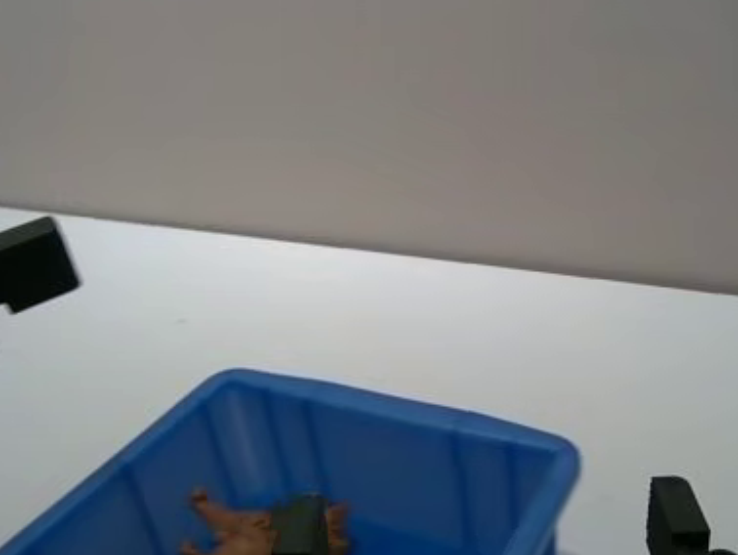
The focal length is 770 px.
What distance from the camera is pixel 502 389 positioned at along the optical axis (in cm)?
44.4

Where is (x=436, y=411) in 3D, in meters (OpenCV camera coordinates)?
(0.028, 0.056, 0.319)

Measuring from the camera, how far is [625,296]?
514 mm

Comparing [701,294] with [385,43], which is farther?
[385,43]

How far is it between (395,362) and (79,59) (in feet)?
1.370

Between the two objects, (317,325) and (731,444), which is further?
(317,325)

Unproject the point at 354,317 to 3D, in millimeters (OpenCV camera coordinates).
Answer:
(-9, 28, 543)

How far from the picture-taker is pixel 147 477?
1.073 ft

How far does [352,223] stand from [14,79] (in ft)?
1.171

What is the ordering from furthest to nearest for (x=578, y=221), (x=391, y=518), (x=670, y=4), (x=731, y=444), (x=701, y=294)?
1. (x=578, y=221)
2. (x=701, y=294)
3. (x=670, y=4)
4. (x=731, y=444)
5. (x=391, y=518)

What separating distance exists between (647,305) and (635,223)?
0.060m

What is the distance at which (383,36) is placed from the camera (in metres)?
0.553

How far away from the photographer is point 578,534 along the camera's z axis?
33.8 centimetres

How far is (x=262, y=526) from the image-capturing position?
1.084ft

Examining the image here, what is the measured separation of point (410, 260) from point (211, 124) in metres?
0.206

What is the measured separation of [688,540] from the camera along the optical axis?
14.2 cm

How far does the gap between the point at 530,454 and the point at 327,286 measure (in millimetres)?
319

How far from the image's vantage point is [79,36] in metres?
0.690

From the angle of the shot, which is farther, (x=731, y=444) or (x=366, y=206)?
(x=366, y=206)

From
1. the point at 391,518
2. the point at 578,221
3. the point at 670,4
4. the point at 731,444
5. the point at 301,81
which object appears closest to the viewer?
the point at 391,518

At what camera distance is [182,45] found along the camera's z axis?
2.103 ft

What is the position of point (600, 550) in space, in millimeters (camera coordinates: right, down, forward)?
(103, 122, 328)

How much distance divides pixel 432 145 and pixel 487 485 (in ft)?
1.047
